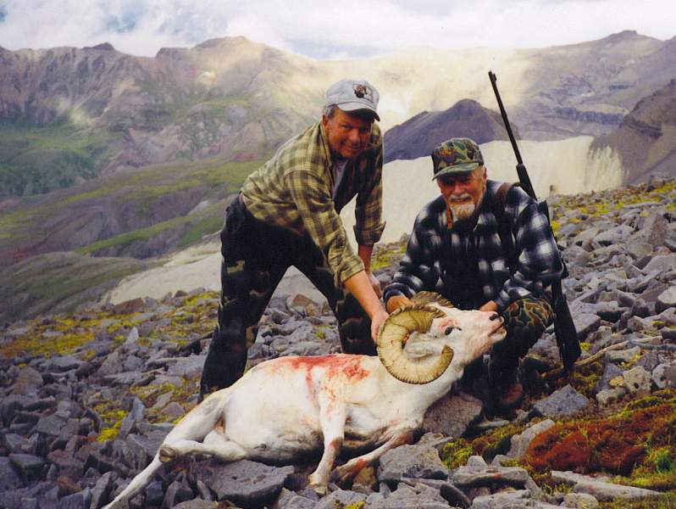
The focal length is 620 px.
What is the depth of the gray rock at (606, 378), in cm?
619.1
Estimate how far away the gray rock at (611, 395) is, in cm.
589.1
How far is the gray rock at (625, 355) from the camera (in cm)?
668.0
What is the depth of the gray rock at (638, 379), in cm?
590.2
